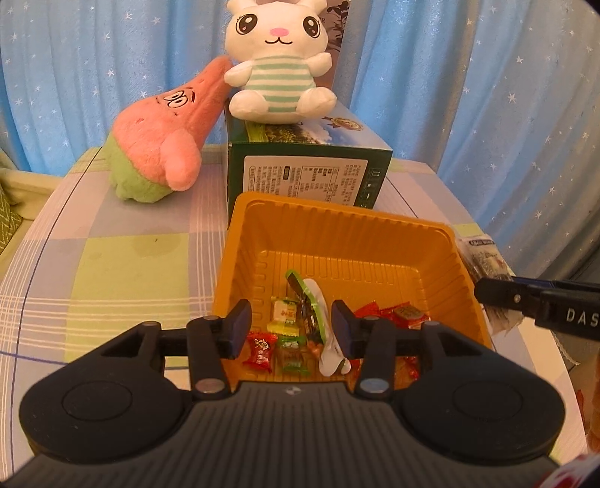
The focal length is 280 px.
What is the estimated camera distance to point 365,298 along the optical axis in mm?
316

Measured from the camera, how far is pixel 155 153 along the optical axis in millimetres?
311

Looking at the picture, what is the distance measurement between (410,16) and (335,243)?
1.873ft

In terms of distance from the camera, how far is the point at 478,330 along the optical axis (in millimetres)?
235

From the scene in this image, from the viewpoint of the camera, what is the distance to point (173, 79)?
566mm

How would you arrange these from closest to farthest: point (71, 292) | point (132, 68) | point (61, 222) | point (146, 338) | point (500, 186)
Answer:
1. point (146, 338)
2. point (71, 292)
3. point (61, 222)
4. point (132, 68)
5. point (500, 186)

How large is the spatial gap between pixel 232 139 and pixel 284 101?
0.07 meters

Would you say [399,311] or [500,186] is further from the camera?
[500,186]

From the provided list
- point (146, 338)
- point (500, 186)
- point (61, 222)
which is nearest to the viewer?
point (146, 338)

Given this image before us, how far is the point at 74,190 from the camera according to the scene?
36.1 cm

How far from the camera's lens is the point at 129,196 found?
0.35 m

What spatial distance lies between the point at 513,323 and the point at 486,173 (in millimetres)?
686

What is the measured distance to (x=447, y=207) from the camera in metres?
0.50

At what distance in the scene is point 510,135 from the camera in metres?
0.55

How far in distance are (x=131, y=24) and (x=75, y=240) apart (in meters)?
0.51

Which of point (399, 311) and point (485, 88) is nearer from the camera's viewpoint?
point (399, 311)

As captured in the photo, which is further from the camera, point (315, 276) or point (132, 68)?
point (132, 68)

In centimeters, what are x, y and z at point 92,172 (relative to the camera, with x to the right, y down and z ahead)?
(-36.2, -11.8, 40.2)

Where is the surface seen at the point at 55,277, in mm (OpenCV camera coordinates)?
(-293, 50, 251)

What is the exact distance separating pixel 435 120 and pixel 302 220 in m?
0.48

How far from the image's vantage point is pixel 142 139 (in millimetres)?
307

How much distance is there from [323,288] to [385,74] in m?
0.55

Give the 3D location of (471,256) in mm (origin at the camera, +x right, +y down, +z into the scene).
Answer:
(138, 15, 183)
